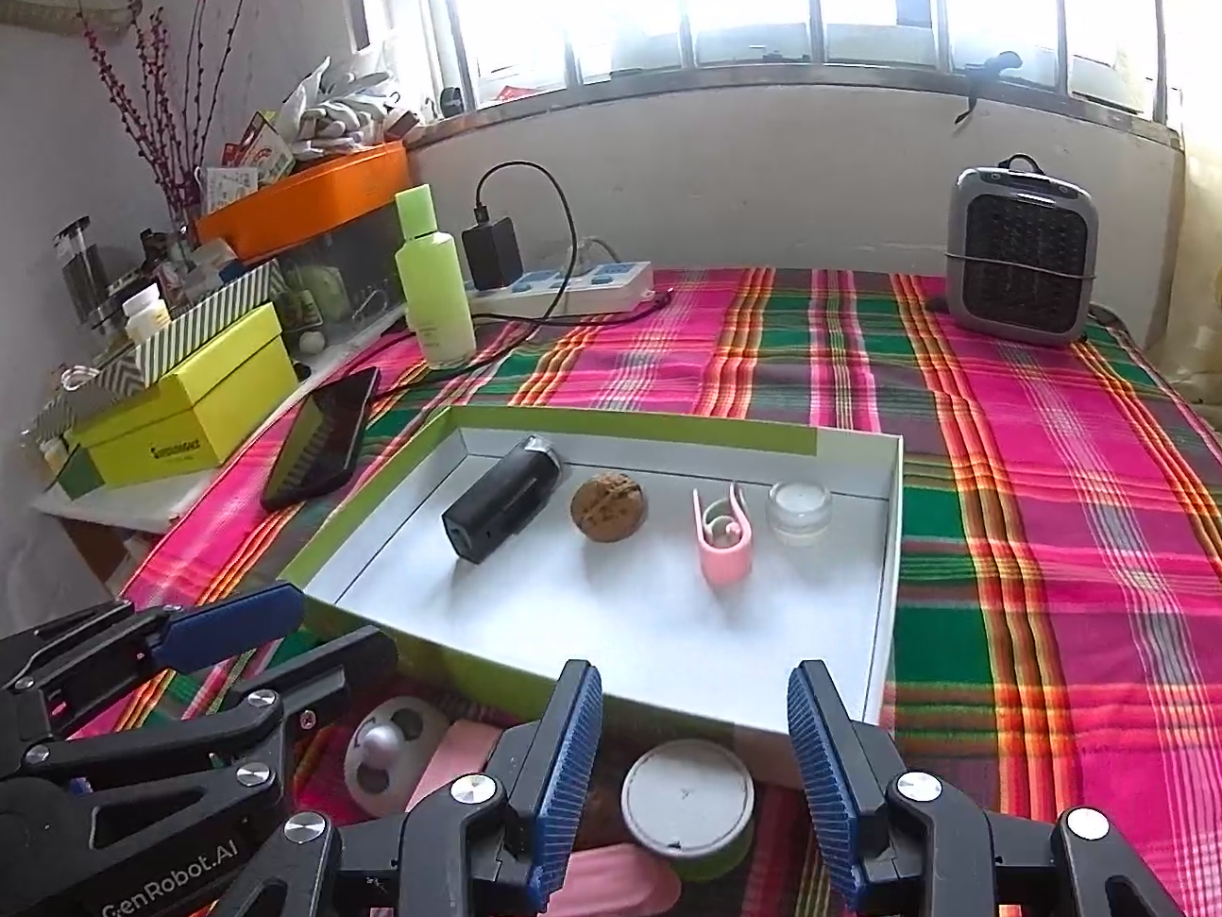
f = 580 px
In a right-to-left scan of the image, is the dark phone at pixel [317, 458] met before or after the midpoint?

after

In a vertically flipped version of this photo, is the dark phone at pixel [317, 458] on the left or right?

left

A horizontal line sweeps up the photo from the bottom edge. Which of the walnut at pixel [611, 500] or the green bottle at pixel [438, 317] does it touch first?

the walnut

